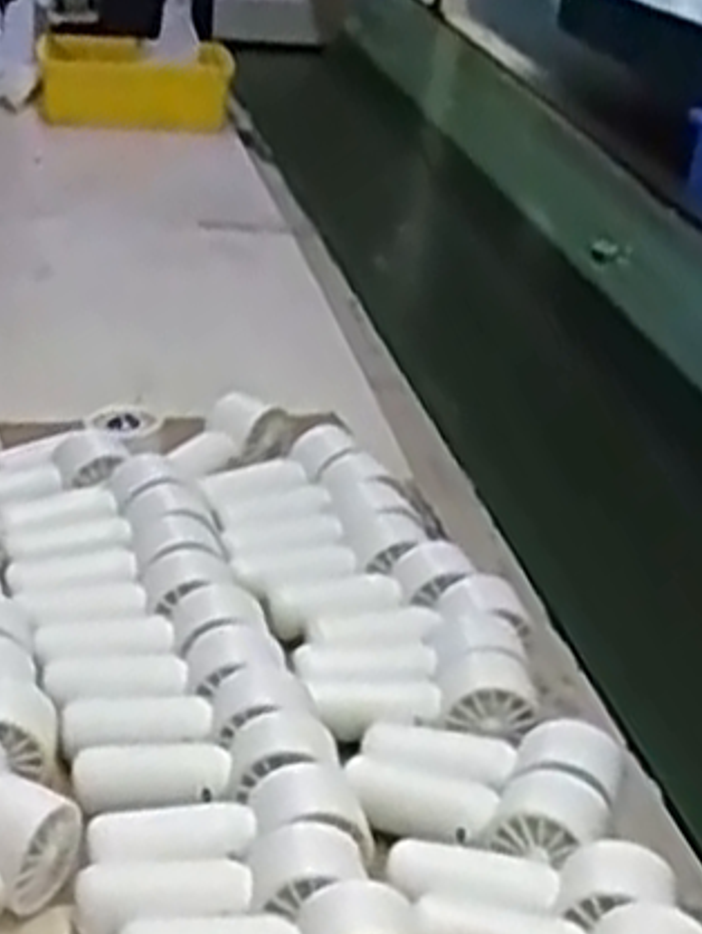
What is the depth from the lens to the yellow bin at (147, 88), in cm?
169.2
